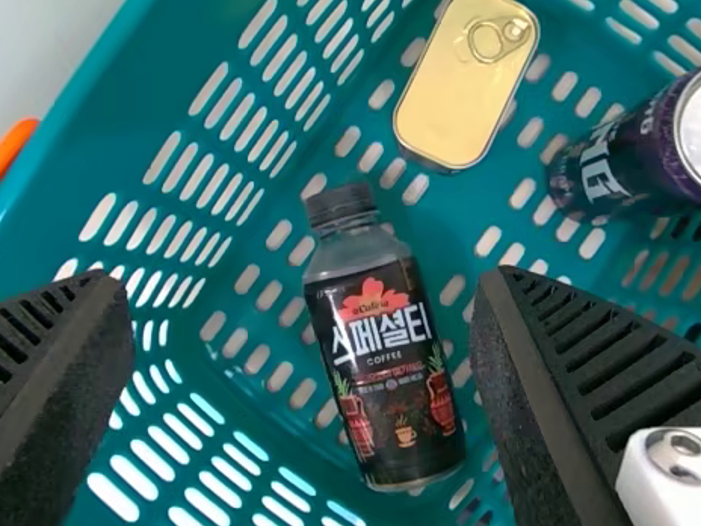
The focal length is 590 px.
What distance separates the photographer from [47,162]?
179 mm

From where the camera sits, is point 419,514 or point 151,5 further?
point 419,514

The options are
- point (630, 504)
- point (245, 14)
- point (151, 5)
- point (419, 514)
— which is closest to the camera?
point (630, 504)

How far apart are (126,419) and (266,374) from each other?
10.6 centimetres

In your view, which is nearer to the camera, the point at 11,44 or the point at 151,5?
the point at 151,5

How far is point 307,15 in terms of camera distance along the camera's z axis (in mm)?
265

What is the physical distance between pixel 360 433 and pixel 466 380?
9.1cm

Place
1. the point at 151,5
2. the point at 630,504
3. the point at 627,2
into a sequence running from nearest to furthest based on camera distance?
the point at 630,504, the point at 151,5, the point at 627,2

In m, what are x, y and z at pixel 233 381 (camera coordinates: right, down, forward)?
(-0.075, 0.075, 0.379)

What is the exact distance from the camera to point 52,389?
8.5cm

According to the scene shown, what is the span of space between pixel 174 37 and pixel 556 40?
10.50 inches

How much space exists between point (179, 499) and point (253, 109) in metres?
0.18

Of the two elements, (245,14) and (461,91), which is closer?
(245,14)

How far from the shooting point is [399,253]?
315mm

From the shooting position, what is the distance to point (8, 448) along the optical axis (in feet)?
0.24

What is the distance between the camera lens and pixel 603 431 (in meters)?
0.08

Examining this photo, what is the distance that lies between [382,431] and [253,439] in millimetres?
91

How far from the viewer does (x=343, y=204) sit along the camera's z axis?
320mm

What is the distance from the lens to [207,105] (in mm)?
242

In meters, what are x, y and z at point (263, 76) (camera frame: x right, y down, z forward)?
(-0.040, -0.086, 0.267)

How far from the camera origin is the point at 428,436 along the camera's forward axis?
0.31 m

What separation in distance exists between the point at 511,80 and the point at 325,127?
0.12 m

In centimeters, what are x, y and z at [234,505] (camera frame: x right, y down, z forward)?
(-5.7, 11.8, 29.3)
